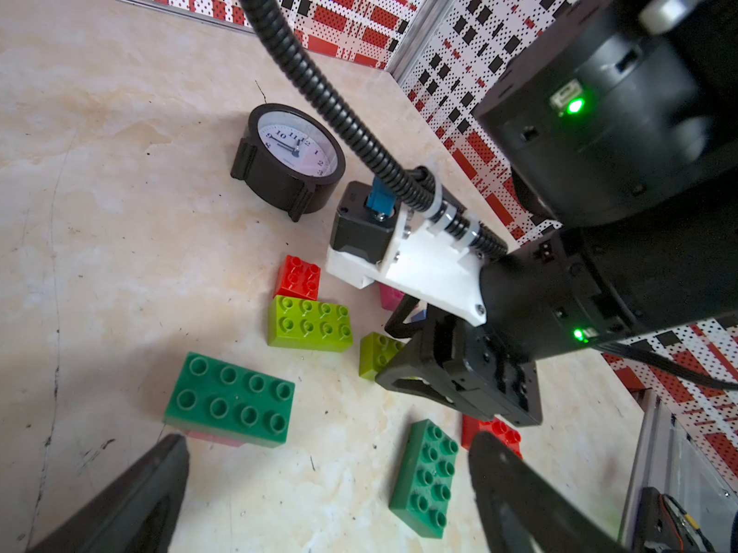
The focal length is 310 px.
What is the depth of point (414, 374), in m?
0.201
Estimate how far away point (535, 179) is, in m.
0.118
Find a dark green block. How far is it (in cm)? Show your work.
Location: (230, 400)
Opposite edges: (174, 387), (289, 421)
Size in pixels = √((289 − 174)² + (421 − 387)²) = 120 px
Real size ≈ 6.2 cm
Depth = focal length × real size ÷ size in pixels = 310 × 6.2 ÷ 120 = 16.0 cm
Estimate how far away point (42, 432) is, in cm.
15.5
